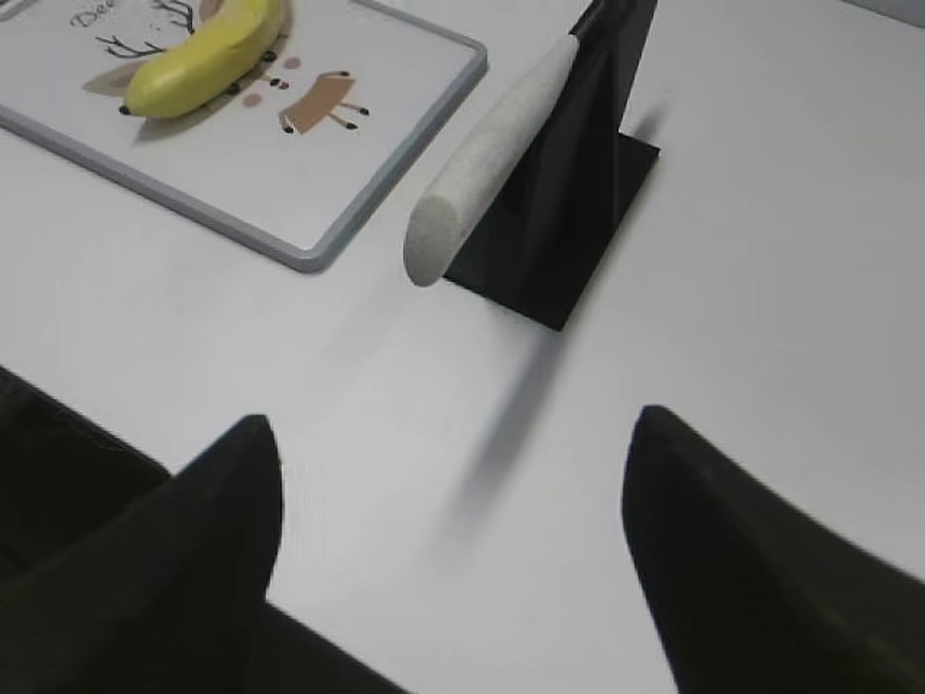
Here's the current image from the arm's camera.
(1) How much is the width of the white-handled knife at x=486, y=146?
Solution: Roughly 2.1cm
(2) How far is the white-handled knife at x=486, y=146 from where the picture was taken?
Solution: Roughly 24.8cm
